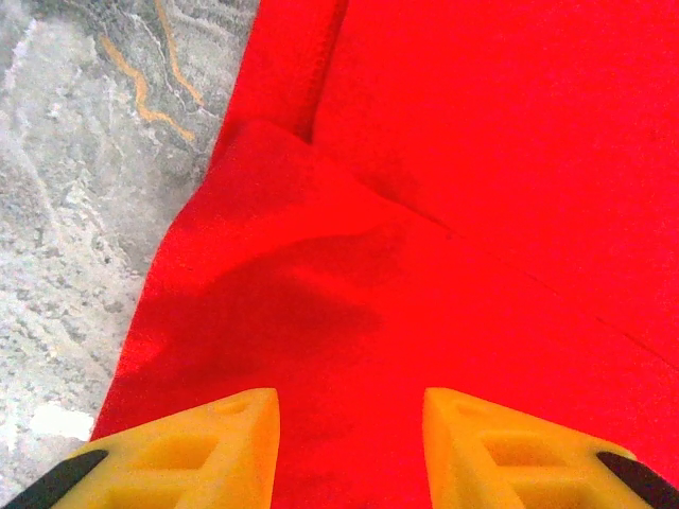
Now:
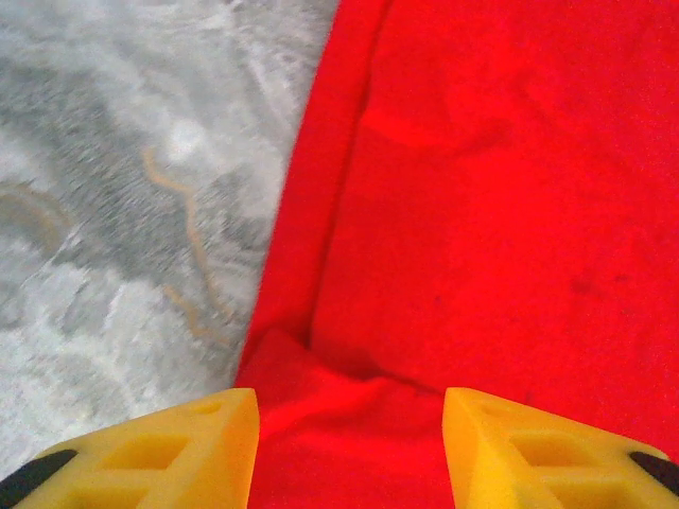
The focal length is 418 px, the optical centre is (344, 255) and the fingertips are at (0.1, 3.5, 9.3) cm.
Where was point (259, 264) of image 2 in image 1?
[244, 29]
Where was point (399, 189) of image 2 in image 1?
out of view
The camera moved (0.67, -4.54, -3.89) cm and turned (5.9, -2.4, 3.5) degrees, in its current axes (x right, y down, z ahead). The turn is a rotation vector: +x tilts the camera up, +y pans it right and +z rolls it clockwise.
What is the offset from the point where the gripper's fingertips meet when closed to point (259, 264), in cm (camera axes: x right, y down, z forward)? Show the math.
Match in image 1: (244, 29)
Lens distortion: small
Without the rotation = (244, 29) rotated by (-5.9, 2.4, -3.5) degrees = (255, 89)
Shift in y = 89 − 264 = -175 px
Pixels from centre = 89 − 255 = -166 px
Depth = (focal length × move down − pixels from centre × move ahead) ÷ shift = (418 × (-4.54) − (-166) × (-3.89)) ÷ (-175) = (-1897.72 − 645.74) ÷ (-175) = -2543.46 ÷ (-175) = 14.5 cm
Right of the camera = (x − centre x) × depth ÷ focal length = (259 − 344) × 14.5 ÷ 418 = -2.9 cm
Down from the camera = (y − centre y) × depth ÷ focal length = (264 − 255) × 14.5 ÷ 418 = 0.3 cm
Offset = (right, down, depth) − fingertips = (-2.9, 0.3, 14.5) − (0.1, 3.5, 9.3) = (-3.0, -3.2, 5.2) cm
Would closing now pinch that exact spot? no
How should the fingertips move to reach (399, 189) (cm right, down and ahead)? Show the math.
Match in image 1: out of view, so can't triangulate
Depth ≈ 15.4 cm
Right of the camera = (x − centre x) × depth ÷ focal length = (399 − 344) × 15.4 ÷ 418 = 2.0 cm
Down from the camera = (y − centre y) × depth ÷ focal length = (189 − 255) × 15.4 ÷ 418 = -2.4 cm
Offset = (right, down, depth) − fingertips = (2.0, -2.4, 15.4) − (0.1, 3.5, 9.3) = (1.9, -5.9, 6.1) cm
Would closing now pinch that exact spot? no
